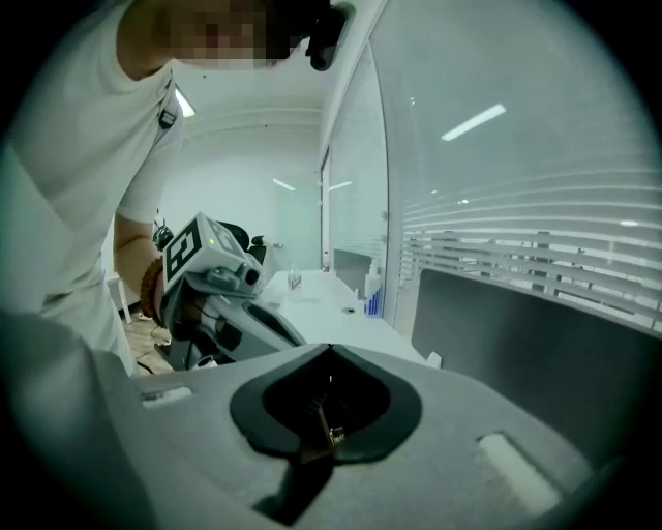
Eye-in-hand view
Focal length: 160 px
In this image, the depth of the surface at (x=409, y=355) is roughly 39cm.
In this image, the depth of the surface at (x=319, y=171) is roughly 226cm.
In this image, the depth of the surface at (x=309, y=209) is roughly 232cm.
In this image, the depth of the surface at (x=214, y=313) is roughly 10cm.
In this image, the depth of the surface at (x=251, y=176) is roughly 210cm.
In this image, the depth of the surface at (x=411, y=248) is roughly 45cm.
